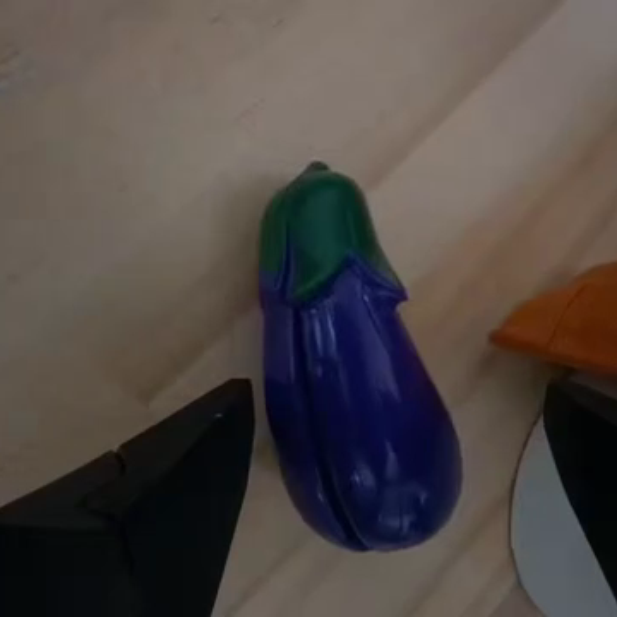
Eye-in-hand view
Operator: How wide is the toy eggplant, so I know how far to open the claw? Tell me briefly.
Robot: A grasp on the toy eggplant requires a jaw opening of about 1.1 inches.
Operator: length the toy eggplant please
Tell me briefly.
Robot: Based on the photo, the length of the toy eggplant is estimated at 2.7 inches.
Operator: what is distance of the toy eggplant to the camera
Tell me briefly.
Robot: The toy eggplant is at a depth of 3.7 inches.
